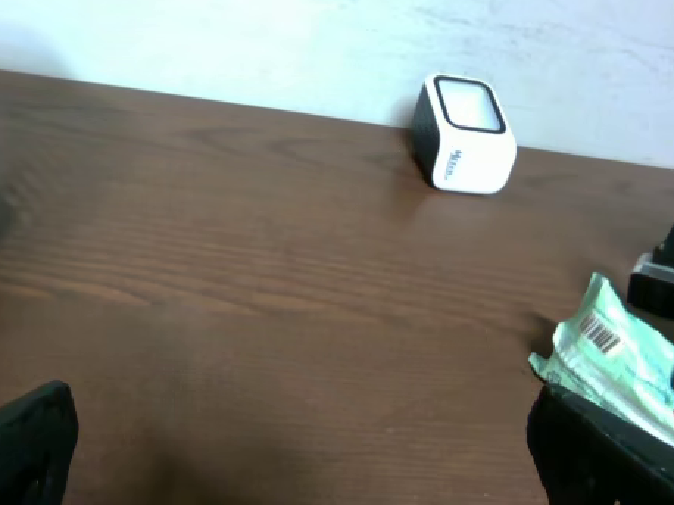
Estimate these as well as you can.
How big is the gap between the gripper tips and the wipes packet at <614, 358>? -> It measures 27.3 cm.
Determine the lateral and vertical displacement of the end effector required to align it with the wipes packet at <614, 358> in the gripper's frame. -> The gripper should go 19.1 cm to the right and 11.8 cm down.
